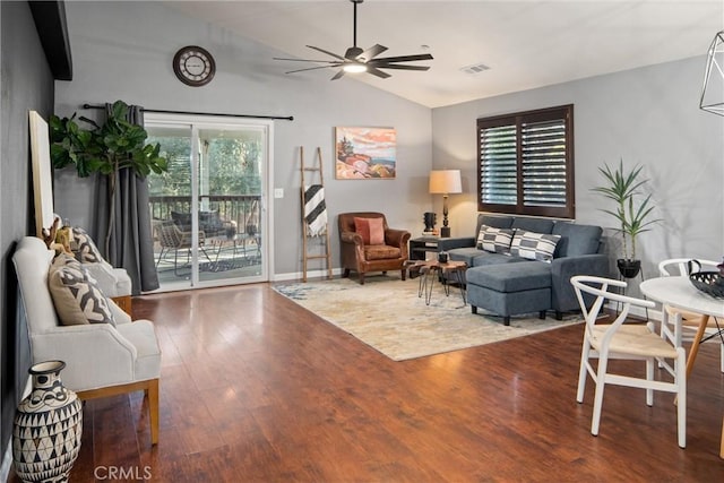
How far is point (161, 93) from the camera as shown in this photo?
649cm

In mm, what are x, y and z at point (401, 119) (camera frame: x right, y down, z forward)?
(609, -1908, 8195)

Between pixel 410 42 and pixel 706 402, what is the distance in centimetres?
455

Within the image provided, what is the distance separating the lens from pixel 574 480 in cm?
236

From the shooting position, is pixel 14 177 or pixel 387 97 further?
pixel 387 97

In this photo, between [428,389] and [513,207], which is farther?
[513,207]

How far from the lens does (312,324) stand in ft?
16.8

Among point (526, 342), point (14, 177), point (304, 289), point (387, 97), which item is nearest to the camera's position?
point (14, 177)

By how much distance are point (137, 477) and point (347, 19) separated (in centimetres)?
489

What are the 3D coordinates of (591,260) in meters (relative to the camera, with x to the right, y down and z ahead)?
(2.29, 0.19, 5.25)

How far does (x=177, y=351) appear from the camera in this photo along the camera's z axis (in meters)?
4.30

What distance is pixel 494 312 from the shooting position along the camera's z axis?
5078 millimetres

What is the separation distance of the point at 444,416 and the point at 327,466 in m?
0.84

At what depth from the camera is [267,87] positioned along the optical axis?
23.5 feet

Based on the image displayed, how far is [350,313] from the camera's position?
546 centimetres

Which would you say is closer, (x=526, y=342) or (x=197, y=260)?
(x=526, y=342)

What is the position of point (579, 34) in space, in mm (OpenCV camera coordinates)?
(2045, -1944, 4930)

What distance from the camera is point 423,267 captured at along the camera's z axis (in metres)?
5.82

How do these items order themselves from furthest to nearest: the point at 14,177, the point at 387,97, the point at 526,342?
the point at 387,97 → the point at 526,342 → the point at 14,177

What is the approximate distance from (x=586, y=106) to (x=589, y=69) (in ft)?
1.37

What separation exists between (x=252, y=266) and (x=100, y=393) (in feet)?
15.7

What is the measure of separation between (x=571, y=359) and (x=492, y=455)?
5.63 feet

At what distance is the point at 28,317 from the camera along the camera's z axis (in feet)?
8.10
